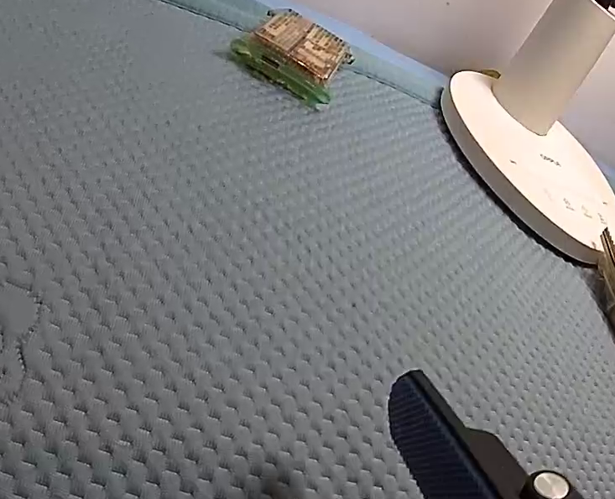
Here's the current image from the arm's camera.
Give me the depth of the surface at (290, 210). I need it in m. 0.192 m
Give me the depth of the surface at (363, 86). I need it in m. 0.282 m
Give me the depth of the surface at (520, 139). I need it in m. 0.303 m
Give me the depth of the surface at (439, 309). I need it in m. 0.196 m
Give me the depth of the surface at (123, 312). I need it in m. 0.137 m
